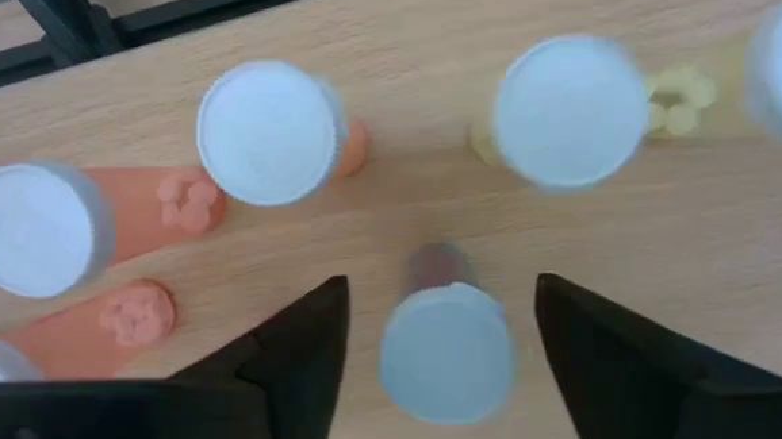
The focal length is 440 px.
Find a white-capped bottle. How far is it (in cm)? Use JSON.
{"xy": [447, 350], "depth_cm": 8.3}
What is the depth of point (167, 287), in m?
0.151
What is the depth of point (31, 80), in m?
0.145
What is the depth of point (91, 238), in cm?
8.5
